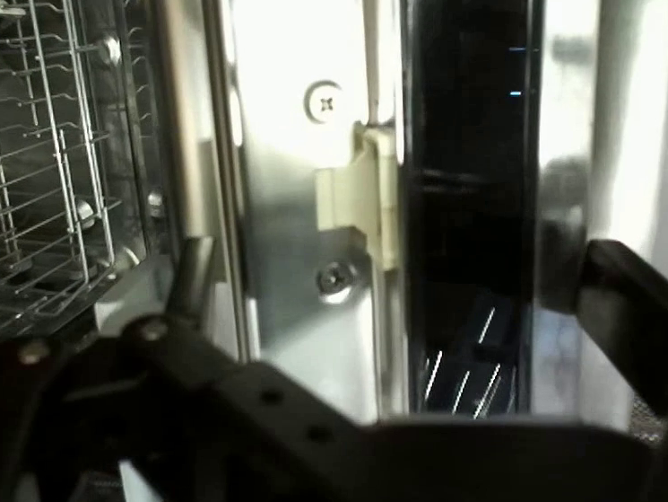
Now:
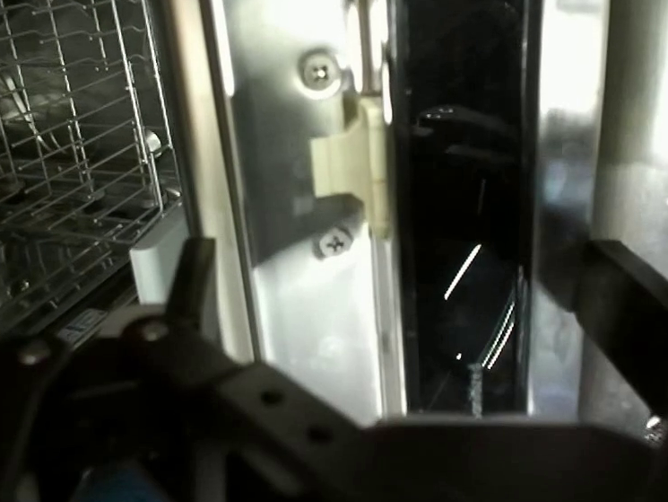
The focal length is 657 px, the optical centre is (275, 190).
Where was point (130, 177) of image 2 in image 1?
[57, 247]
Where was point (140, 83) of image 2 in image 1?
[71, 151]
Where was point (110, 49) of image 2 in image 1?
[41, 116]
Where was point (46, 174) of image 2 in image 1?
out of view
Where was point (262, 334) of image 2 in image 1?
hidden
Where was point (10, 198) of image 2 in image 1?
out of view
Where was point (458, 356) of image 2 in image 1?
hidden
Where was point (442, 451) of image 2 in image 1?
on the gripper
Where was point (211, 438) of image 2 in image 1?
on the gripper
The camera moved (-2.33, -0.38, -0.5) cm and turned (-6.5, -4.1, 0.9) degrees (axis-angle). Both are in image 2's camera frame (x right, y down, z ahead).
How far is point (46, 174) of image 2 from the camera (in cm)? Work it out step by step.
In image 1: out of view, so can't triangulate
Estimated depth ≈ 86.3 cm
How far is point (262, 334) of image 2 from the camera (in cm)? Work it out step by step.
In image 1: hidden, so can't triangulate
Estimated depth ≈ 17.8 cm
